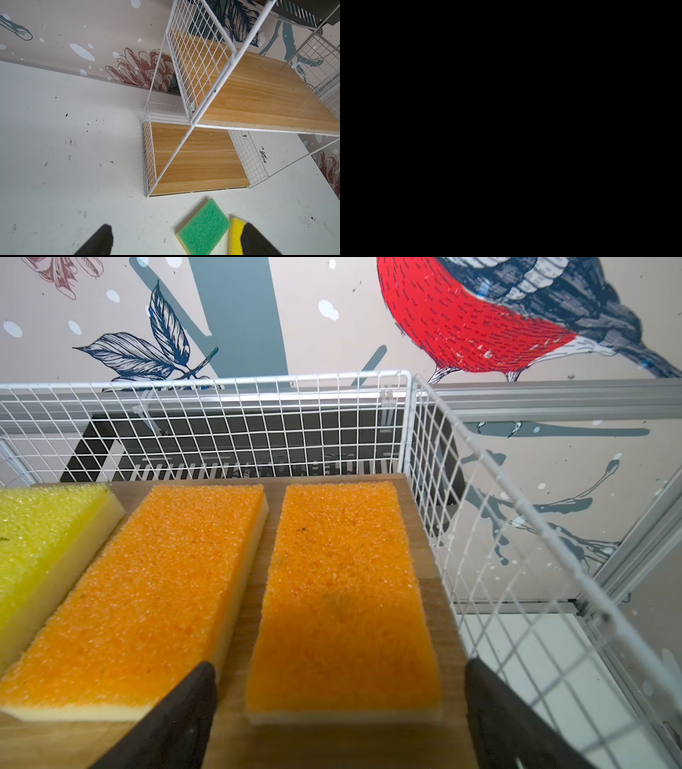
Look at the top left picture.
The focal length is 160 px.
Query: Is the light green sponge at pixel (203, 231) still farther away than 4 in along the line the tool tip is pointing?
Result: Yes.
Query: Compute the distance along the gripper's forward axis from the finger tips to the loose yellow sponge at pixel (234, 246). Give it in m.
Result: 0.148 m.
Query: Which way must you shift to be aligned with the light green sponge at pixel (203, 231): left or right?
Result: Right.
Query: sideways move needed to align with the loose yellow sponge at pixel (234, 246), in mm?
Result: 130 mm right.
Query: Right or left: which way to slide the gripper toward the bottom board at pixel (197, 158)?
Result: Right.
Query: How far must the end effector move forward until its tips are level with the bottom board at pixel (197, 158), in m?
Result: 0.312 m.
